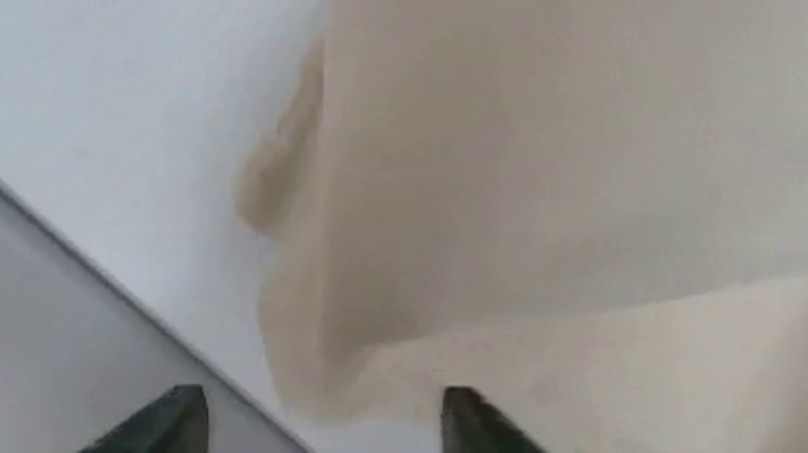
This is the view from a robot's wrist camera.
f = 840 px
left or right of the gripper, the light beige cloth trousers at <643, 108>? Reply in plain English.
To grasp the light beige cloth trousers at <643, 108>, the jaws have to slide right.
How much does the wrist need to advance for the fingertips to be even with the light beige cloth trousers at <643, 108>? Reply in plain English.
Moving straight along its axis, the tool tip reaches the level of the light beige cloth trousers at <643, 108> after 3.1 in.
